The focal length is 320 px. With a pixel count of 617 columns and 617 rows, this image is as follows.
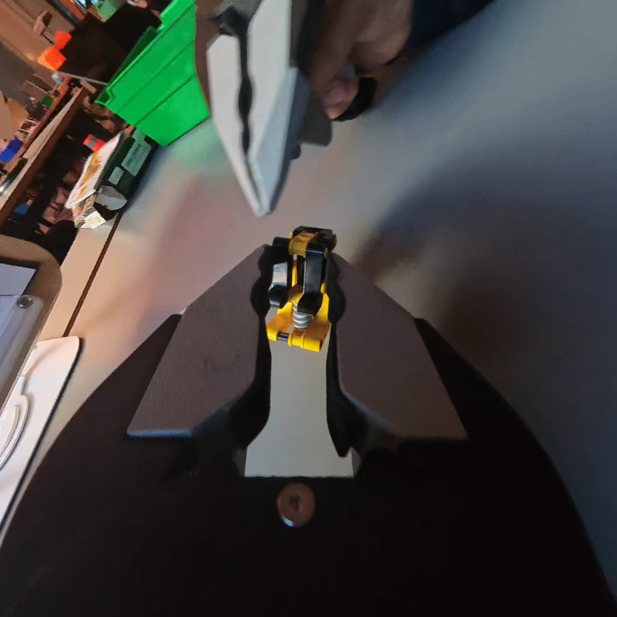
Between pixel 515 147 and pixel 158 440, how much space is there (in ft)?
0.655

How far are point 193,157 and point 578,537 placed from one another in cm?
47.1

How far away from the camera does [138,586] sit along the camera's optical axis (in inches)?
1.75

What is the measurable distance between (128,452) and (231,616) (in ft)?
0.110

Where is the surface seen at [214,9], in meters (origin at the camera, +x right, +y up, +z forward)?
(-0.050, 0.160, 0.155)

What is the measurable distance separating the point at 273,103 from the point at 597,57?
166 millimetres

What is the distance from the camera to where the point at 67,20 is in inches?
169.33

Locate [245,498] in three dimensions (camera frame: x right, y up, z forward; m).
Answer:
(-0.010, -0.030, 0.053)

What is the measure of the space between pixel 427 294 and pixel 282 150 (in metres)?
0.099

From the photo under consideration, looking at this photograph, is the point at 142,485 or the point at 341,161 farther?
the point at 341,161

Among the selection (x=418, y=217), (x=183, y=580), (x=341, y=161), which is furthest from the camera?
(x=341, y=161)

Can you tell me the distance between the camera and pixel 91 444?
6.3 cm

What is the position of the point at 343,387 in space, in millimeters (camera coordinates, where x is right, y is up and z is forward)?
(8, -18, 75)

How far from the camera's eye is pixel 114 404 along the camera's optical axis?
2.75 inches

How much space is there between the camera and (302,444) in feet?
0.541

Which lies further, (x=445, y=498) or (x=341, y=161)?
(x=341, y=161)

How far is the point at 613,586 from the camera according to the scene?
0.097m

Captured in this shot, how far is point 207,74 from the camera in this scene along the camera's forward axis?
6.53 inches

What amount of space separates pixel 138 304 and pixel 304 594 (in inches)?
13.14

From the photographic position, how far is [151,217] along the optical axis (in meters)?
0.402

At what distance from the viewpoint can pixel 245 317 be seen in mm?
94

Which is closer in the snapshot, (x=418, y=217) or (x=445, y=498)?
(x=445, y=498)

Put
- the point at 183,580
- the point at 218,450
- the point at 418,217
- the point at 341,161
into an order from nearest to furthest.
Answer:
the point at 183,580 < the point at 218,450 < the point at 418,217 < the point at 341,161
